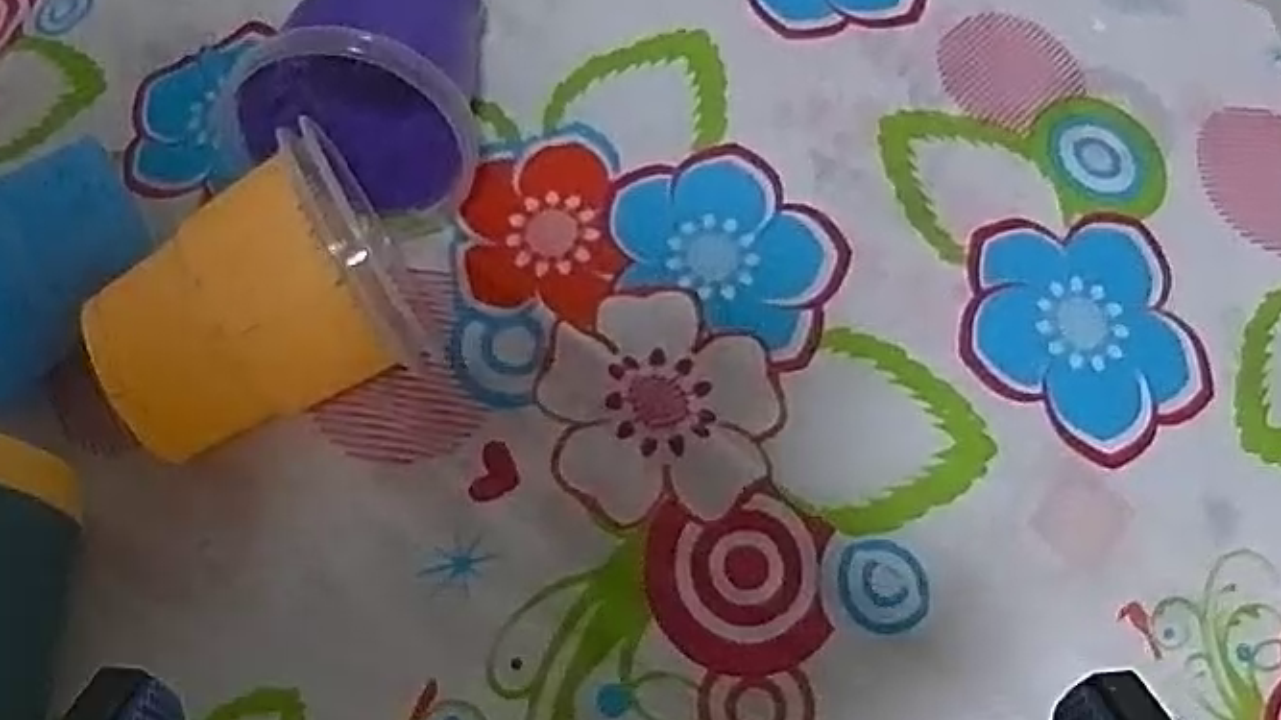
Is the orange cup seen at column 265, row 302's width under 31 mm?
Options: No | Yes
No
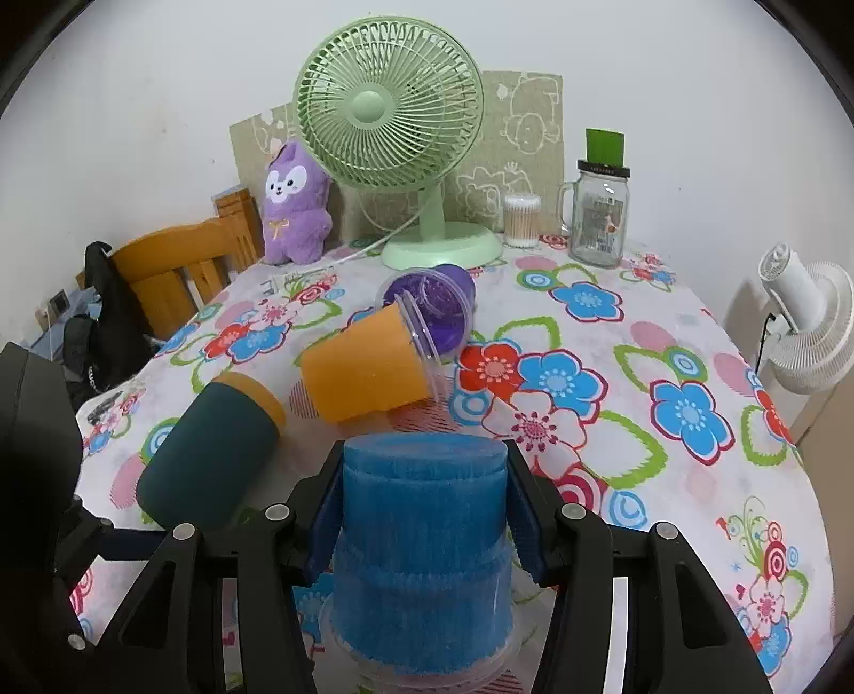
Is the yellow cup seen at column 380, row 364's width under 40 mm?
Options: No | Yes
No
